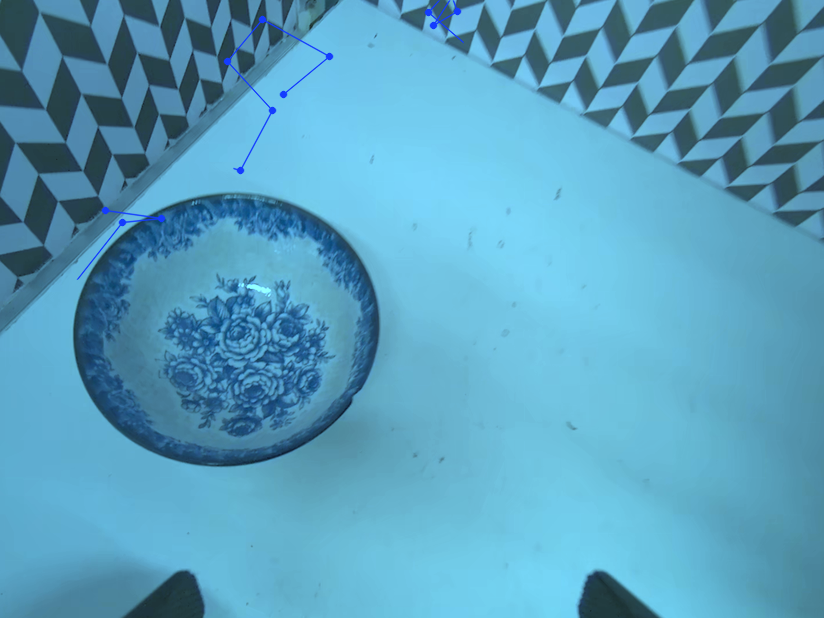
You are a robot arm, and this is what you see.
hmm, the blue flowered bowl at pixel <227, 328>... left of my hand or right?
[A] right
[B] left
[B]
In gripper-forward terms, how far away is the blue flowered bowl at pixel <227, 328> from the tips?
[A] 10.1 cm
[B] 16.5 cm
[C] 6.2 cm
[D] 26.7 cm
[B]
